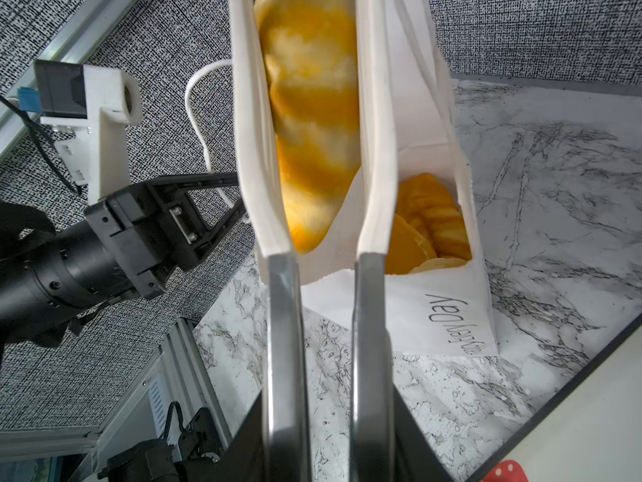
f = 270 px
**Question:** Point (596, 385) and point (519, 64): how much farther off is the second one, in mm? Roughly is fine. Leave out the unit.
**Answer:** 182

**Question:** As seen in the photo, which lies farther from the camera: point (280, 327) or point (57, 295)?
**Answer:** point (57, 295)

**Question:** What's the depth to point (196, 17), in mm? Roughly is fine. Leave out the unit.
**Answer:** 435

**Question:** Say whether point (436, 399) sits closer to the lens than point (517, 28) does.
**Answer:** yes

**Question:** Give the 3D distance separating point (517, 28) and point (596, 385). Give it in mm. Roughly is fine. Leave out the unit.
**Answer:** 460

